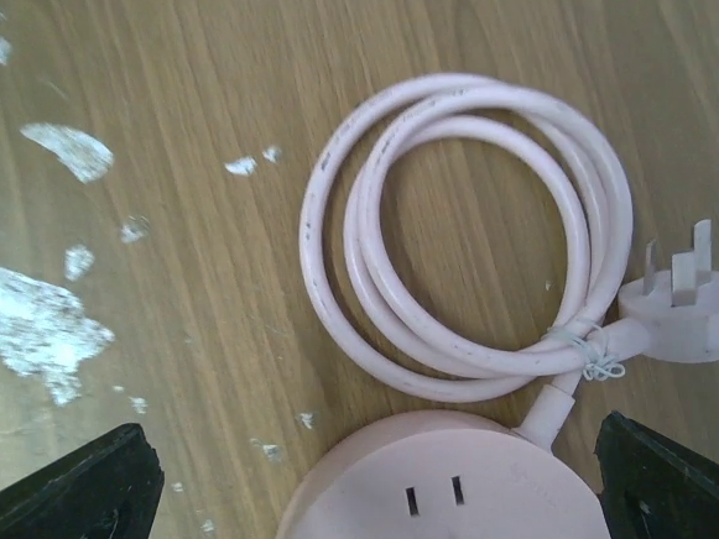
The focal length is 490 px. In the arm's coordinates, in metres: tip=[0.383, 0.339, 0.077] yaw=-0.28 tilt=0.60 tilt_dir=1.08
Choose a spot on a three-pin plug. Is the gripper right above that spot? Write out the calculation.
Three-pin plug: at (689, 312)
Going straight down, the gripper lands at: (351, 409)
Error right in the picture ≈ 0.096 m
Error up in the picture ≈ 0.030 m
Picture right, in the arm's axes = (cos(yaw), sin(yaw)) = (cos(-0.28), sin(-0.28)) = (0.961, -0.276)
Picture up, in the arm's axes = (-sin(yaw), cos(yaw)) = (0.276, 0.961)
Move = error right × picture right + error up × picture up = 0.096 × (0.961, -0.276) + 0.030 × (0.276, 0.961) = (0.101, 0.002) m
Target = tip + move = (0.383, 0.339) + (0.101, 0.002) = (0.484, 0.341) m
Distance to move = √(0.101² + 0.002²) = 0.101 m
Lined up (within 0.02 m)? 0.101 ≥ 0.02, so no
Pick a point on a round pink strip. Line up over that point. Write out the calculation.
Round pink strip: at (448, 502)
Going straight down, the gripper lands at: (351, 409)
Error right in the picture ≈ 0.023 m
Error up in the picture ≈ -0.022 m
Picture right, in the arm's axes = (cos(yaw), sin(yaw)) = (cos(-0.28), sin(-0.28)) = (0.961, -0.276)
Picture up, in the arm's axes = (-sin(yaw), cos(yaw)) = (0.276, 0.961)
Move = error right × picture right + error up × picture up = 0.023 × (0.961, -0.276) + (-0.022) × (0.276, 0.961) = (0.016, -0.027) m
Target = tip + move = (0.383, 0.339) + (0.016, -0.027) = (0.399, 0.312) m
Distance to move = √(0.016² + (-0.027)²) = 0.031 m
Lined up before moving (within 0.02 m)? 0.031 ≥ 0.02, so no
